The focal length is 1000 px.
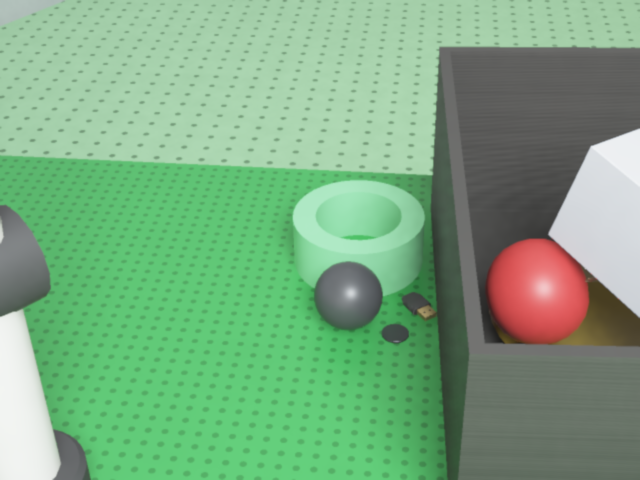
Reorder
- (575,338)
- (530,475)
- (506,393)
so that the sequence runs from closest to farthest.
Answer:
(506,393), (530,475), (575,338)

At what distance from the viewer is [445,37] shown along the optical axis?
313.7 centimetres

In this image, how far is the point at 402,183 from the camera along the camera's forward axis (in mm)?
1012

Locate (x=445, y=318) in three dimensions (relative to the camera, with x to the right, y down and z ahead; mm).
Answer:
(93, 58, 742)

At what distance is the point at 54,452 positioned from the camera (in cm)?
65.7

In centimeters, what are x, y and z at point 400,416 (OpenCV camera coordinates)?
(6.0, 13.2, 74.8)

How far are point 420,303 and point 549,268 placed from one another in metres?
0.14

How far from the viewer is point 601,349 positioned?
552mm

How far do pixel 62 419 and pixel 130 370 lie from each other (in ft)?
0.22

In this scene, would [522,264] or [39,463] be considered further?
[522,264]

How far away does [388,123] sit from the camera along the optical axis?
2.69 metres

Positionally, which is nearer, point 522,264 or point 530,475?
point 530,475

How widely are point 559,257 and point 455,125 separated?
0.13 metres

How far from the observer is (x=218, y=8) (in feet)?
11.03

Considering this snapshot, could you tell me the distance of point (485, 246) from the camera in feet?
3.01

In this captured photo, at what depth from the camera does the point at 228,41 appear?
10.315 ft

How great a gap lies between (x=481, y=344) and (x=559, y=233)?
8.41 inches
